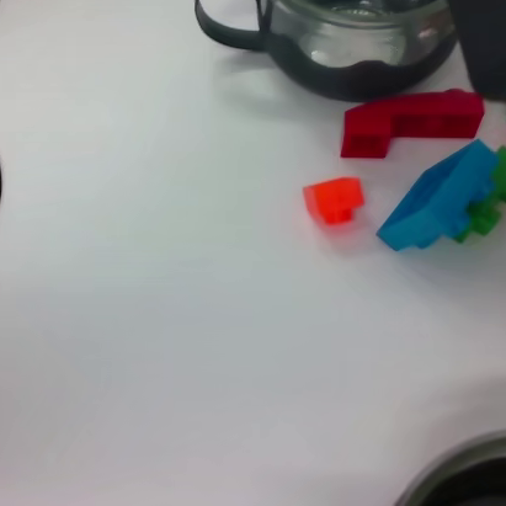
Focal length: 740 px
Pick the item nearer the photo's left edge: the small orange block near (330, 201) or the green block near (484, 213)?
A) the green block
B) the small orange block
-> B) the small orange block
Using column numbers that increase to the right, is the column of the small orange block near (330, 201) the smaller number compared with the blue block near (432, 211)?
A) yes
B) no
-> A) yes
